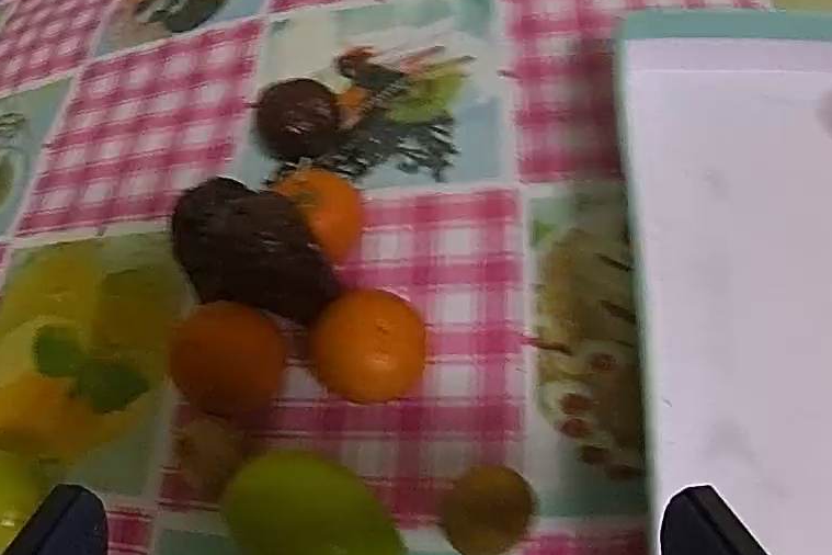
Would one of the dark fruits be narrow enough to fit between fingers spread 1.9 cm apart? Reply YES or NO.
NO
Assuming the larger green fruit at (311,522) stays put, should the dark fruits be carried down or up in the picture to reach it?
down
